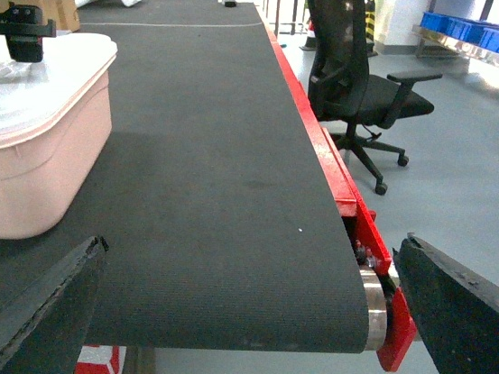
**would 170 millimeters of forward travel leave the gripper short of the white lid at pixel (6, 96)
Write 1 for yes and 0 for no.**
1

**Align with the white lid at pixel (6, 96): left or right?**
Left, that's it.

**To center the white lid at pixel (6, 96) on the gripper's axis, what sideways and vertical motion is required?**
It's 213 millimeters to the left and 46 millimeters down.

